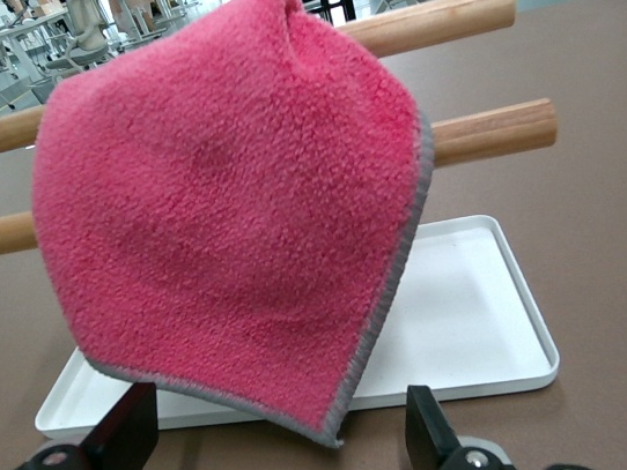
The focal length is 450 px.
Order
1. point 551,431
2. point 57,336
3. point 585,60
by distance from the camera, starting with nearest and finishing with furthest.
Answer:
point 551,431, point 57,336, point 585,60

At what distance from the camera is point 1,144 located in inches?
7.30

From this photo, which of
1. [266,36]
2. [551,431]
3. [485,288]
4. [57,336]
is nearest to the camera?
[266,36]

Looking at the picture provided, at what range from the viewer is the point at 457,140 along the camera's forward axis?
13.4cm

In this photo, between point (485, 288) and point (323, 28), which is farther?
point (485, 288)

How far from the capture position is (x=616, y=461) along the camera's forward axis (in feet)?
0.480

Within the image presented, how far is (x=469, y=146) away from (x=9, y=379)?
0.891 ft

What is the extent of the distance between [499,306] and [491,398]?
0.044 metres

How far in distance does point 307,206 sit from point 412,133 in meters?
0.037

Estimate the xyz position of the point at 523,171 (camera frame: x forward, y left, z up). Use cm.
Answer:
(28.3, -13.3, 4.0)

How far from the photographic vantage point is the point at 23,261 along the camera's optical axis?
357mm

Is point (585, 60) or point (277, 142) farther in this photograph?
point (585, 60)

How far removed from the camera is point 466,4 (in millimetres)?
147

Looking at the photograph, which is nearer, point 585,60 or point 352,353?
point 352,353

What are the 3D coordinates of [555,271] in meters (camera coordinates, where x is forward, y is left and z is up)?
(0.214, -0.115, -0.018)

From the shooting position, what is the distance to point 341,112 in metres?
0.125

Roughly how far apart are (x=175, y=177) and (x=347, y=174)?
0.053 metres

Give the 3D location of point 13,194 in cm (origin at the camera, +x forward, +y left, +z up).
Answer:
(47.7, 32.4, 4.4)

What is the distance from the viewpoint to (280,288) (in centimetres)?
13.8

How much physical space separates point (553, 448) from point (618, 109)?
0.261m

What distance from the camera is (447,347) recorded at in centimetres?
19.1

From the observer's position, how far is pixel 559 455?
152 mm

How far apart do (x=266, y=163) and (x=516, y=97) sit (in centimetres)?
30.9
